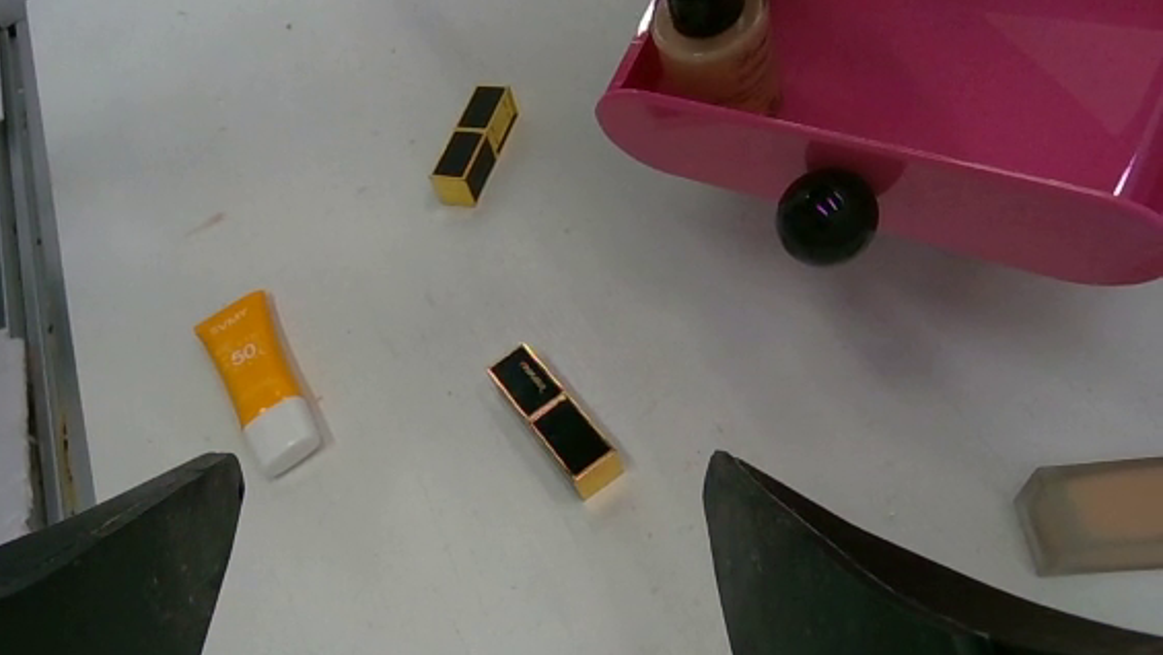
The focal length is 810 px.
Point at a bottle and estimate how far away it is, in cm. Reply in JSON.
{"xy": [713, 9], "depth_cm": 24.5}
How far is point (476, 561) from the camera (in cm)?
35.7
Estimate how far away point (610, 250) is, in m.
0.422
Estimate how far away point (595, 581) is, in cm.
33.9
